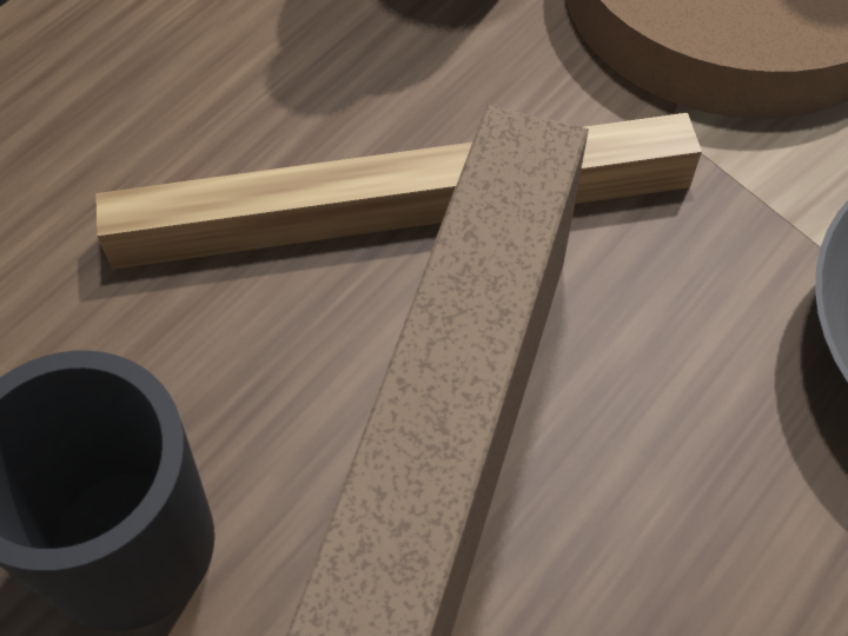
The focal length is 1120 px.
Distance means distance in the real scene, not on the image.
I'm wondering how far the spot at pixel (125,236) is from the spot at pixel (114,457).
6.5 cm
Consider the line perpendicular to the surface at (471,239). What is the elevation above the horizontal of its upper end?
90 deg
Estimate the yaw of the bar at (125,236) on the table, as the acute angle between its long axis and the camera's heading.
81 deg
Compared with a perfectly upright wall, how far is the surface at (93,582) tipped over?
3 deg
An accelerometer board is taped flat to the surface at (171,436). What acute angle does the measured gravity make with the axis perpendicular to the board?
0 deg
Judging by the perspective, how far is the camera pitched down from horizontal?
60 deg
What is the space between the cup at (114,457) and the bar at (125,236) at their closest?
6.0 cm
